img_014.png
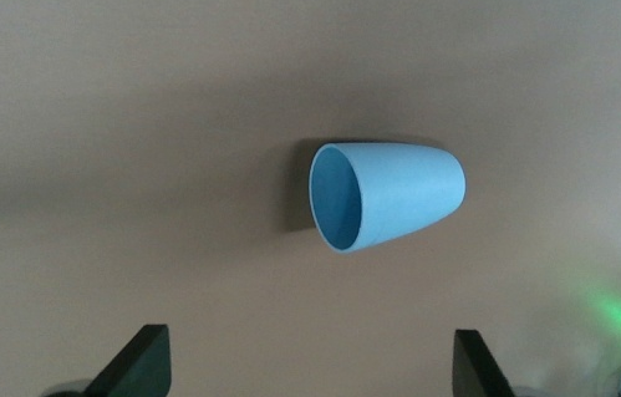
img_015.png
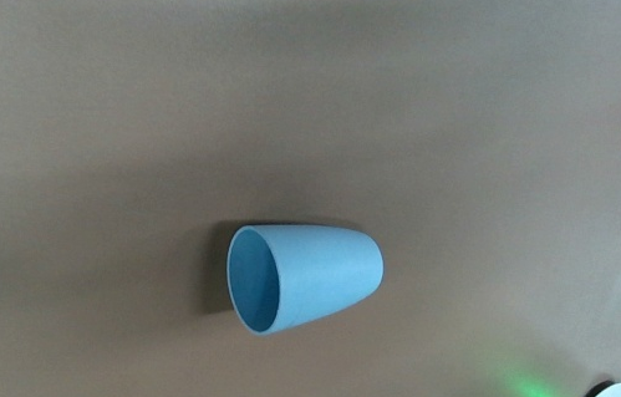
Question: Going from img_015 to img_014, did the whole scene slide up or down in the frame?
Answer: Up

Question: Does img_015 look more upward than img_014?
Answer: Yes

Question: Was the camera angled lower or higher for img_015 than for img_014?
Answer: Higher

